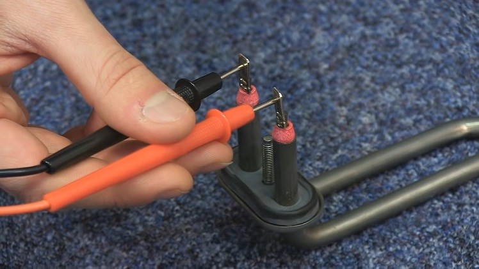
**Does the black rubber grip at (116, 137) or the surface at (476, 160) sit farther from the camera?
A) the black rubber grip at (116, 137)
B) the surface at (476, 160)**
B)

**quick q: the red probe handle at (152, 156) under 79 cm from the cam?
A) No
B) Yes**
B)

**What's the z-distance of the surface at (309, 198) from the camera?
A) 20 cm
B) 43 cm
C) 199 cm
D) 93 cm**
B)

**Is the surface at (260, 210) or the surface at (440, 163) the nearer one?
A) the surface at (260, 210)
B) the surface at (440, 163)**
A)

